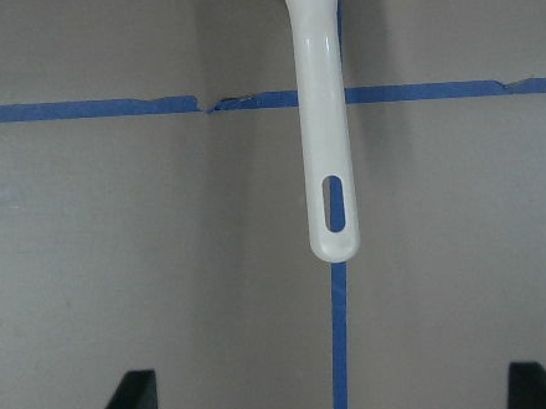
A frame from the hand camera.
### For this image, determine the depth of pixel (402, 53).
About 34.8cm.

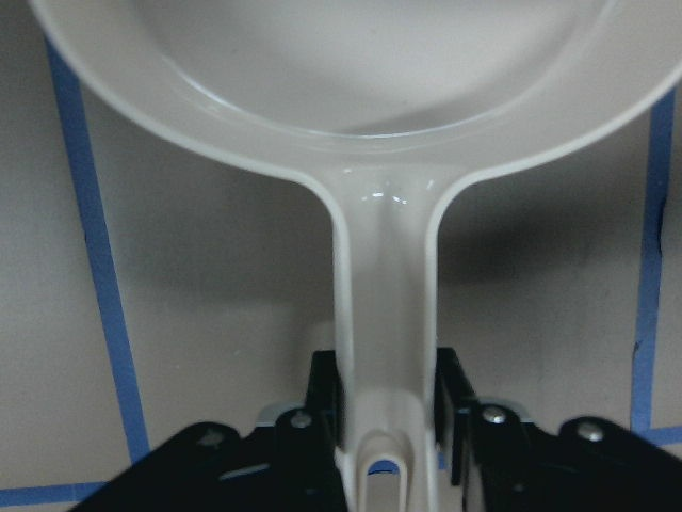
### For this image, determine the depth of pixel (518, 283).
About 22.1cm.

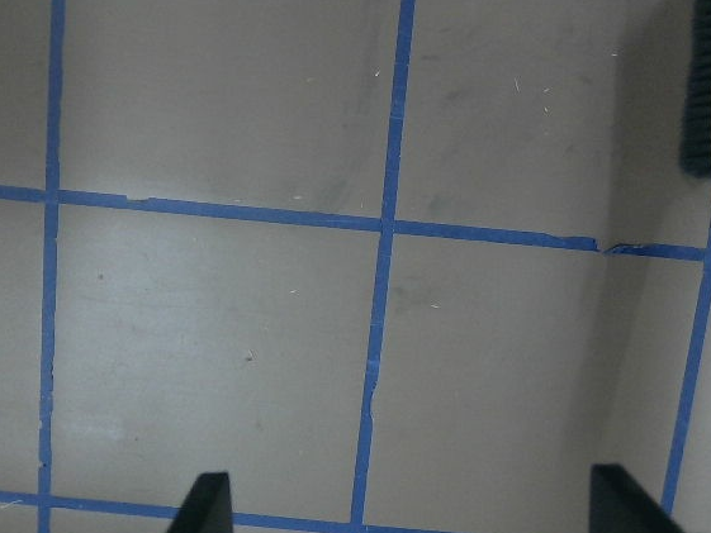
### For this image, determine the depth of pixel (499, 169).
About 42.0cm.

